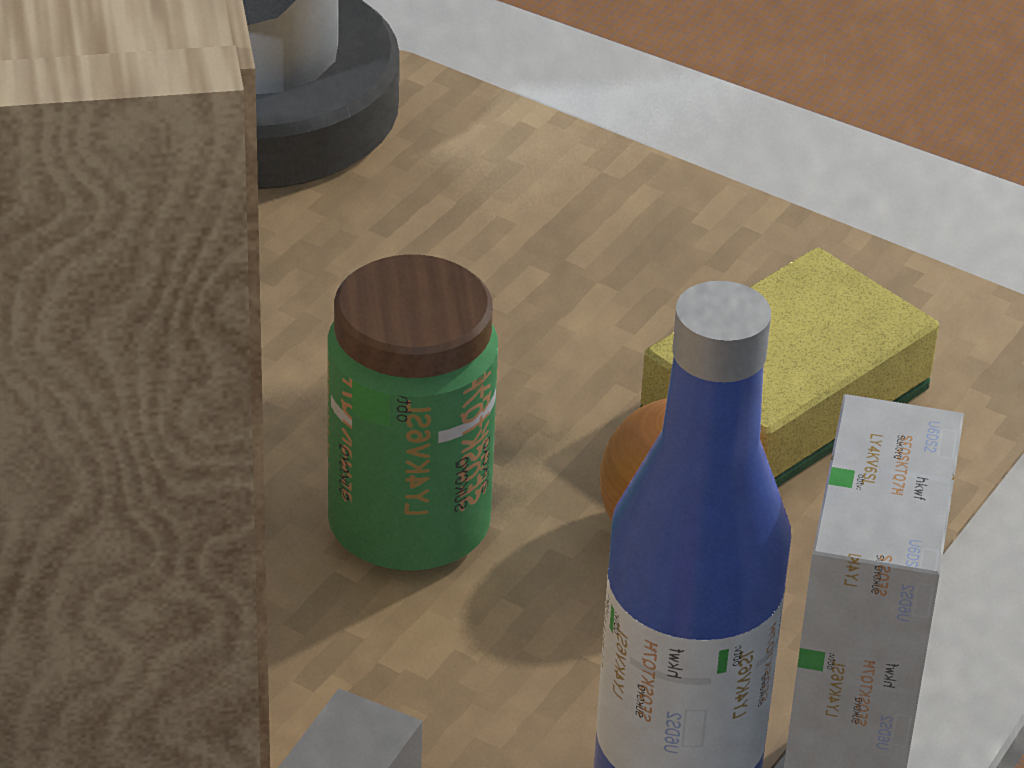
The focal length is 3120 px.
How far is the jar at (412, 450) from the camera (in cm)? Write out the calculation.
Real span ~ 12.4 cm
Edge pixels: (412, 255), (412, 570)
Span in the image = 570 - 255 = 315 px
Distance = focal length * real span / span in the image = 3120 * 12.4 / 315 = 122.8 cm
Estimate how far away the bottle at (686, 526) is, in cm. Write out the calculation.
Real span ~ 5.9 cm
Edge pixels: (612, 520), (790, 535)
Span in the image = sqrt((790 - 612)**2 + (535 - 520)**2) = 179 px
Distance = focal length * real span / span in the image = 3120 * 5.9 / 179 = 102.8 cm
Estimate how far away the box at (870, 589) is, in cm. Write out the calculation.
Real span ~ 4.1 cm
Edge pixels: (809, 580), (935, 599)
Span in the image = sqrt((935 - 809)**2 + (599 - 580)**2) = 127 px
Distance = focal length * real span / span in the image = 3120 * 4.1 / 127 = 100.7 cm
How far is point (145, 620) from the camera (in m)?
0.795
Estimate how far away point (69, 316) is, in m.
0.728
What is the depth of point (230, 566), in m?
0.788
